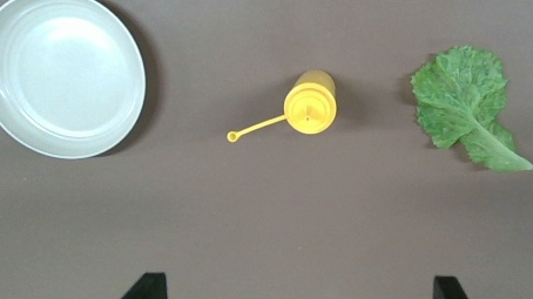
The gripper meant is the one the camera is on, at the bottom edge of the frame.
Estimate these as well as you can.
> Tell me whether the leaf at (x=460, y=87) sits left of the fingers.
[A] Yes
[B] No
B
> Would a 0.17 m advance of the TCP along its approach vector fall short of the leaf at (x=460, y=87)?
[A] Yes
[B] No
A
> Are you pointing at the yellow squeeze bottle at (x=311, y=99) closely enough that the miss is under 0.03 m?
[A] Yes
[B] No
B
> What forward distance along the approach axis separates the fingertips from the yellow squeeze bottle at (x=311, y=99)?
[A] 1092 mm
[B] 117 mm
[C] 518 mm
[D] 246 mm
D
